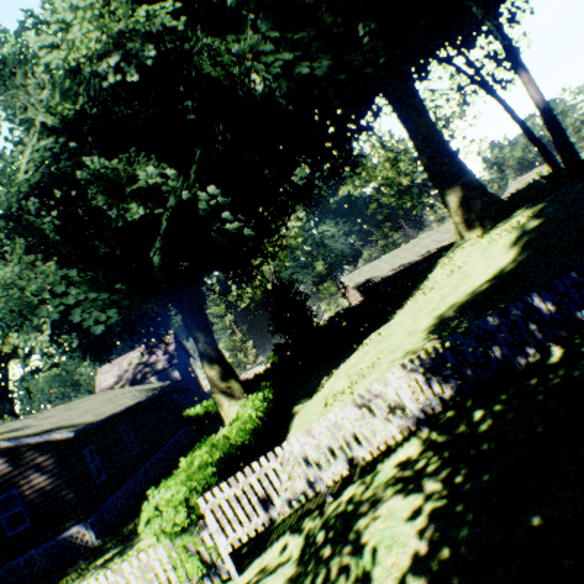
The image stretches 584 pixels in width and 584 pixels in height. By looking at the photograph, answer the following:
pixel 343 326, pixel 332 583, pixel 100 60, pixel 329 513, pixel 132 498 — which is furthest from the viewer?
pixel 343 326

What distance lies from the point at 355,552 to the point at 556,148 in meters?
23.2

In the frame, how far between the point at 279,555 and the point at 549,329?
8.01 m

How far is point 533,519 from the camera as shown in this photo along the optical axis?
21.3 ft

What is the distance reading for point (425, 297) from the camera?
22225 mm

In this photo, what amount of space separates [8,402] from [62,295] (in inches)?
816

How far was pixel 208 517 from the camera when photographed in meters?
10.00

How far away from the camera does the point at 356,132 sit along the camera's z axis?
29.0m

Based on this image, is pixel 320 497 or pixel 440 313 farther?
pixel 440 313

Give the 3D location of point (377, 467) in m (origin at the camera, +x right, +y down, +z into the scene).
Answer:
(1.83, 3.80, 10.44)

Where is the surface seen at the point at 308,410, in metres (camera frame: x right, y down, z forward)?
(0.60, 4.46, 17.91)

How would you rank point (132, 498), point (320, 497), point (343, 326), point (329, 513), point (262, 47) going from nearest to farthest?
point (329, 513), point (320, 497), point (262, 47), point (132, 498), point (343, 326)

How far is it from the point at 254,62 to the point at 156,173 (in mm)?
8197

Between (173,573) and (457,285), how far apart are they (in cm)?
1527

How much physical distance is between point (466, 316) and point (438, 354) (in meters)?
6.16

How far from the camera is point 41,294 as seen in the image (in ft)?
77.1

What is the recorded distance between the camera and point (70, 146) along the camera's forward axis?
1762 centimetres

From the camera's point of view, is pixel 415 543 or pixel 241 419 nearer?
pixel 415 543

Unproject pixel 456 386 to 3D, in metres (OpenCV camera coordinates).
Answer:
(3.51, 2.01, 10.34)

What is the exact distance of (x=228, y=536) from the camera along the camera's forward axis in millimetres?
10338

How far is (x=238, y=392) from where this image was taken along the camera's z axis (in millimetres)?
27946

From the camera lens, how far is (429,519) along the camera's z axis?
7742 millimetres

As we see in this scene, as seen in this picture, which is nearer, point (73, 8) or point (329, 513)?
point (329, 513)
